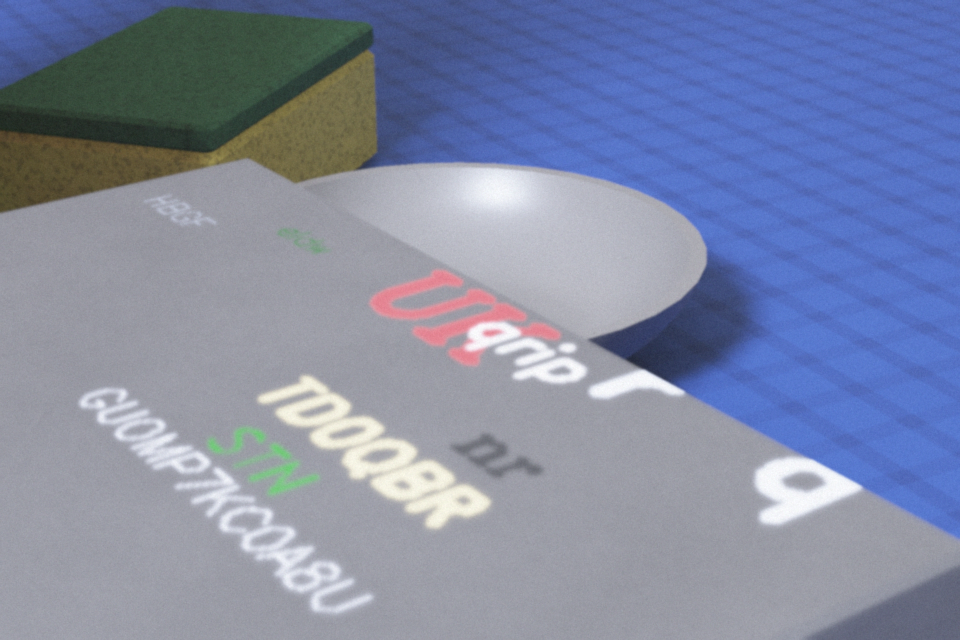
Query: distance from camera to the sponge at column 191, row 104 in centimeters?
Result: Looks like 37.0 centimeters.
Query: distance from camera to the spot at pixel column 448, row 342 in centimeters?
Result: Looks like 18.8 centimeters.
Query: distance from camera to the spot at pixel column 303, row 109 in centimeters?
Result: Looks like 39.6 centimeters.
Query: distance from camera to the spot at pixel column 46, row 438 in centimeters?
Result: Looks like 16.9 centimeters.
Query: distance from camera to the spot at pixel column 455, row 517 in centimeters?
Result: Looks like 15.5 centimeters.
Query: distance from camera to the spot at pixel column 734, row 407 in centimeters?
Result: Looks like 31.6 centimeters.
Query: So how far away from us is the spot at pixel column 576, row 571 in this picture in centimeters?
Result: About 14.7 centimeters.
